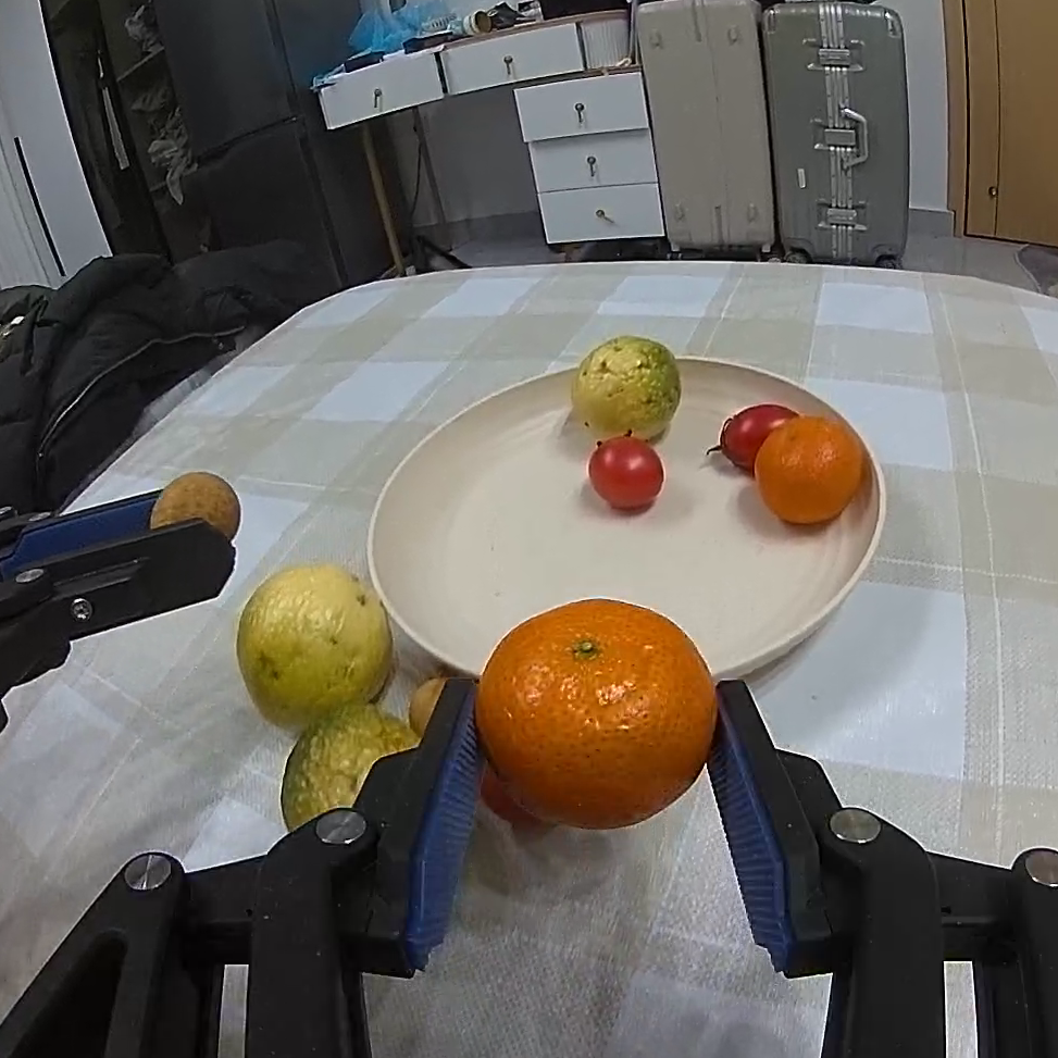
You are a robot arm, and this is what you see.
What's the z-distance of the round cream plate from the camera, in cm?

27.9 cm.

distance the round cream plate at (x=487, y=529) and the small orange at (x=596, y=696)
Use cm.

18.7 cm.

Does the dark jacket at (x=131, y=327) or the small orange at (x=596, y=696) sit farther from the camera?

The dark jacket.

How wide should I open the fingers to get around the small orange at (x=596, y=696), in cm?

3.9 cm.

